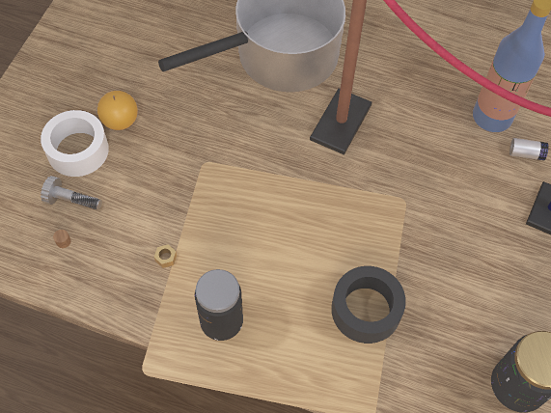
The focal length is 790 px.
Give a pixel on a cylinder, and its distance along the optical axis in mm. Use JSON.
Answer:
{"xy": [62, 238], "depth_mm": 1315}

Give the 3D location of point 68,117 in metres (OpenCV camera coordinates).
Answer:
(-0.364, -0.157, 1.398)

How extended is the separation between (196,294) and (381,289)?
0.317 metres

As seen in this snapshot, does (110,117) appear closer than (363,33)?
Yes

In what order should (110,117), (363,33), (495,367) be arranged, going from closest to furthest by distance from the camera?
(495,367) → (110,117) → (363,33)

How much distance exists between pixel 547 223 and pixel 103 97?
2.640 ft

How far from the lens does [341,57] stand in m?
1.532

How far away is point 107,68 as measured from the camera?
1510mm

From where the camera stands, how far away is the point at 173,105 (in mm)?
1472

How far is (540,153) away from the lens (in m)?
1.402

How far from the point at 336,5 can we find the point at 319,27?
8.7cm

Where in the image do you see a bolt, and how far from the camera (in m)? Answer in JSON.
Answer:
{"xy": [58, 192], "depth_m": 1.344}

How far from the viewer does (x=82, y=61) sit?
151.8cm

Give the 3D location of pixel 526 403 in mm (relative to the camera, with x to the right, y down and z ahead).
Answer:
(371, 292, 1161)

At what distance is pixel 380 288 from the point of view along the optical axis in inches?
50.45

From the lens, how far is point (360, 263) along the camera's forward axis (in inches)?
52.10

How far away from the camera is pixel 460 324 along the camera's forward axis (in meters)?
1.275

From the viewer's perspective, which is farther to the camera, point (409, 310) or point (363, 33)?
point (363, 33)

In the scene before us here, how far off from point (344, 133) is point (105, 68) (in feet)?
1.556
